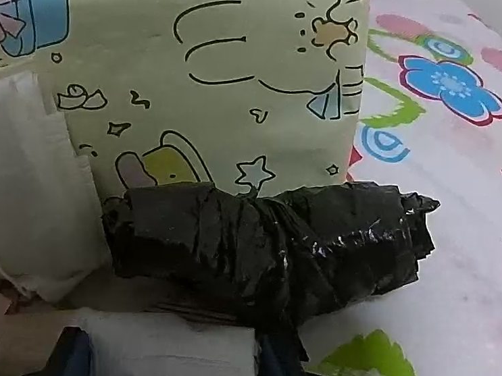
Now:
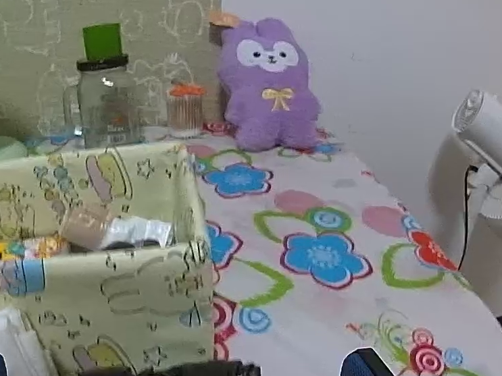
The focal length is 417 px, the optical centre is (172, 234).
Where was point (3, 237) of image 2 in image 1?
hidden
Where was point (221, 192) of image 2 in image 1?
hidden
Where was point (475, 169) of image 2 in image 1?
out of view
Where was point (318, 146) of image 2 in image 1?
out of view
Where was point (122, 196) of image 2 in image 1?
out of view
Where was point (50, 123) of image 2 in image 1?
out of view
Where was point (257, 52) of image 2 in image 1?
out of view
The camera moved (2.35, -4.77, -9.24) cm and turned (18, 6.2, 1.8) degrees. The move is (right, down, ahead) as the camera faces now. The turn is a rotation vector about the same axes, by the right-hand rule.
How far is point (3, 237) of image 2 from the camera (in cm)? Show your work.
In image 1: hidden, so can't triangulate
Estimated depth: about 34.9 cm
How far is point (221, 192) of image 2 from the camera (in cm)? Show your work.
In image 1: hidden, so can't triangulate
Estimated depth: about 46.1 cm
